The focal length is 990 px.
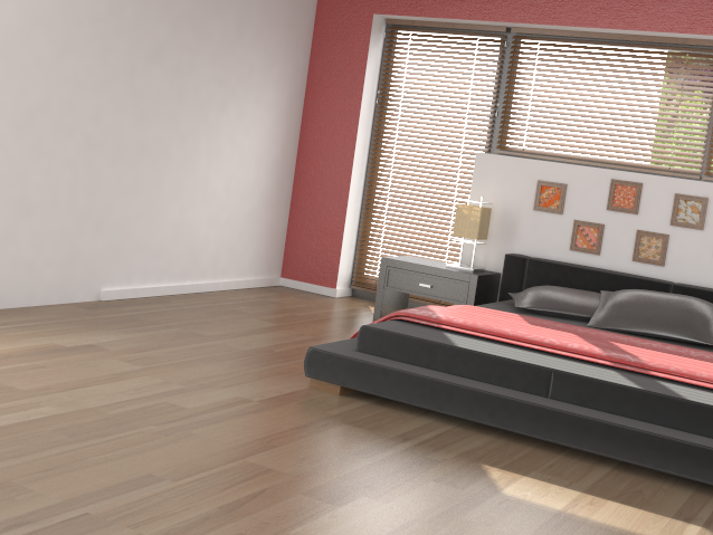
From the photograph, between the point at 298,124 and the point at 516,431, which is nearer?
the point at 516,431

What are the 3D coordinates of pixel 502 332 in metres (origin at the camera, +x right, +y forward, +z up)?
(0.68, 4.58, -0.30)

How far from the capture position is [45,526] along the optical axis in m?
2.65

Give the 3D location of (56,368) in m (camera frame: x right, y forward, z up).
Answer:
(-1.27, 4.28, -0.43)

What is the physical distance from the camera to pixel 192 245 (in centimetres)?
664

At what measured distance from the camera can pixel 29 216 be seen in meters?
5.40

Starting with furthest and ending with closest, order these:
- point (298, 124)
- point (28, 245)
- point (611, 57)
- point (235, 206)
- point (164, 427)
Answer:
point (298, 124) > point (235, 206) > point (611, 57) > point (28, 245) > point (164, 427)

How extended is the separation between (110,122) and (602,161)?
10.4 feet

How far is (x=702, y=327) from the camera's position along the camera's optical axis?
17.2 ft

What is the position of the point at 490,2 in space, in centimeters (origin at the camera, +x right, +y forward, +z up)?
(92, 670, 182)

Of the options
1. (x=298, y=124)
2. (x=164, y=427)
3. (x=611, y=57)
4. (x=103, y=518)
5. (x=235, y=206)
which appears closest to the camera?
(x=103, y=518)

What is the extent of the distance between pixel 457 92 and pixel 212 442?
13.6ft

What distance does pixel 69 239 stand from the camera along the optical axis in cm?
568

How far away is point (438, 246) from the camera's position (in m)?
7.16

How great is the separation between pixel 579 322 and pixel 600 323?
16cm

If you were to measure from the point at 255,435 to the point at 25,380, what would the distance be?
3.34 feet

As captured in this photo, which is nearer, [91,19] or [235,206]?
[91,19]

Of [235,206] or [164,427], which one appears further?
[235,206]

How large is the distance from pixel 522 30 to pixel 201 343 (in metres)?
3.23

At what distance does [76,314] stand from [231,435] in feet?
7.02

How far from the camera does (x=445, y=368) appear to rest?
432 cm

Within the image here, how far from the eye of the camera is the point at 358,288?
24.5ft

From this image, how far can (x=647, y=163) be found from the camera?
6.45m
